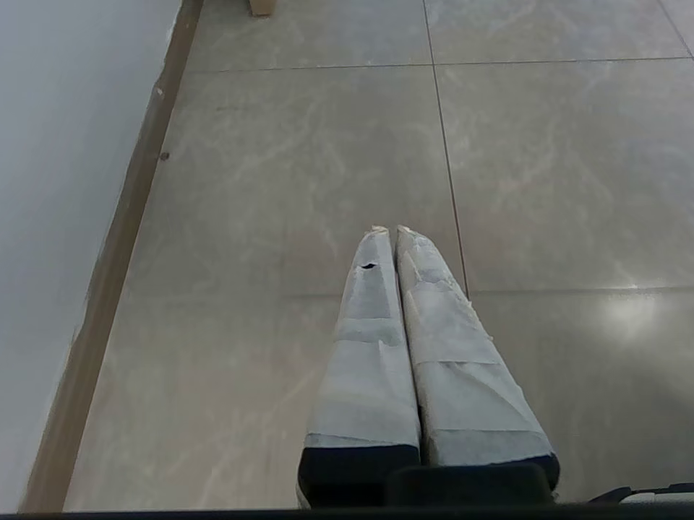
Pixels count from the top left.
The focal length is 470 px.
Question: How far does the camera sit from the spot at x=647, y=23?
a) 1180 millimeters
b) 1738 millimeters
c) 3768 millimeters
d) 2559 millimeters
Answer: a)

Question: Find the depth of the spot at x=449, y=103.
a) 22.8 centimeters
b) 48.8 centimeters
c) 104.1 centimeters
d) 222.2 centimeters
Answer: c)

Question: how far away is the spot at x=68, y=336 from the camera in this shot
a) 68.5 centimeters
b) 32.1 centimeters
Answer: a)

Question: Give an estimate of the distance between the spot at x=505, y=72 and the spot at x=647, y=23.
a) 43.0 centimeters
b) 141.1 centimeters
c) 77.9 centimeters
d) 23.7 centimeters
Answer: a)

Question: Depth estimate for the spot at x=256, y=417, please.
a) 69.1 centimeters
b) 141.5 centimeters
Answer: a)

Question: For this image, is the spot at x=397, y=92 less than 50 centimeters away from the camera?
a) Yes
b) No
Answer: b)

